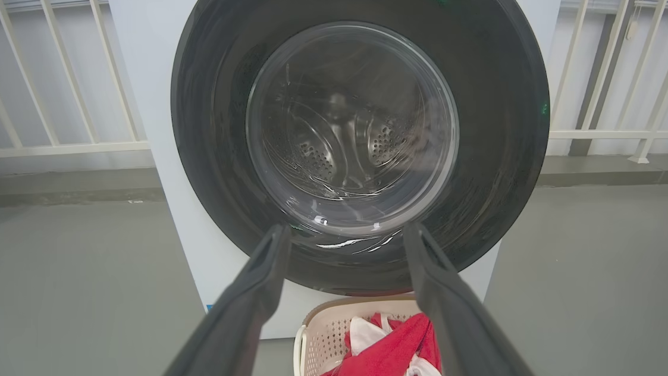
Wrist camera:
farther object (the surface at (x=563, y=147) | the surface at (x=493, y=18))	the surface at (x=563, y=147)
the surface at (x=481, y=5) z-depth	0.332 m
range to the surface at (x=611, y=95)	1.212 m
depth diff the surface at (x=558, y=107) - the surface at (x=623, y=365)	0.719 m
